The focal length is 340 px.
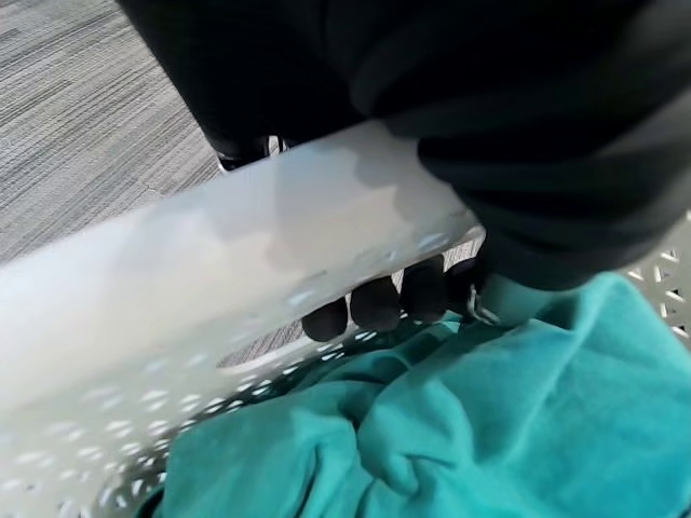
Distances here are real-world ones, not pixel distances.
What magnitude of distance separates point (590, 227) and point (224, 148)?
0.094 meters

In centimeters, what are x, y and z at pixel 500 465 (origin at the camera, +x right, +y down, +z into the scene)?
(4.7, 6.0, 10.8)

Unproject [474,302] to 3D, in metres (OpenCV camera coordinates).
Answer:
(0.043, 0.009, 0.120)

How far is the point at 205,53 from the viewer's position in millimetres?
62

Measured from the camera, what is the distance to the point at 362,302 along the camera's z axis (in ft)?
0.345

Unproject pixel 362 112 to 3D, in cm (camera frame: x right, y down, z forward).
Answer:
(0.2, -3.3, 6.6)

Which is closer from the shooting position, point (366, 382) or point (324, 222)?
point (324, 222)

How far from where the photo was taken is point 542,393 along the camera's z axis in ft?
0.373

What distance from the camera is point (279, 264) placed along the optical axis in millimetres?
67

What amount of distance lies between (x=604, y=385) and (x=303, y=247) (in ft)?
0.371

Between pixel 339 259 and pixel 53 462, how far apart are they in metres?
0.097

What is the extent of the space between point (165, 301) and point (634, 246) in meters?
0.092

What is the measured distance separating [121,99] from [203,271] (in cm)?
83.3

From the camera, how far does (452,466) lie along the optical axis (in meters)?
0.107

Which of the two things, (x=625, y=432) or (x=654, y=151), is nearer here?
(x=654, y=151)

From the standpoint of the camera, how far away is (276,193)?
0.065m

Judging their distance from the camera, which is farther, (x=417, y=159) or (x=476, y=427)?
(x=476, y=427)

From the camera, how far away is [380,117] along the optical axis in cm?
6.5

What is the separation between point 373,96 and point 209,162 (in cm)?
73.4

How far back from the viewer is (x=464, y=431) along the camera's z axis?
11.4 cm

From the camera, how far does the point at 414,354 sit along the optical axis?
14.8 centimetres
